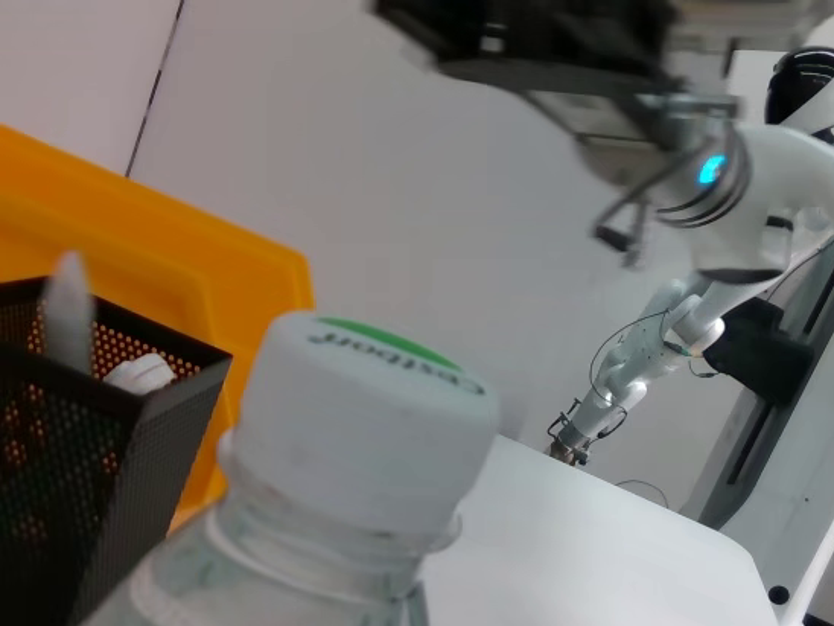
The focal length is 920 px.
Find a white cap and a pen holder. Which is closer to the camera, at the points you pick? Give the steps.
White cap: at (362, 425), depth ≈ 10.3 cm
Pen holder: at (96, 456), depth ≈ 26.0 cm
Comparison: 10.3 < 26.0
Closer: white cap
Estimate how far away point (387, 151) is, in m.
0.781
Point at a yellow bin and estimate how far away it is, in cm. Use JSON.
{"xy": [49, 191], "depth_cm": 48.7}
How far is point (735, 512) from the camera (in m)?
1.906
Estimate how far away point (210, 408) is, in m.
0.320
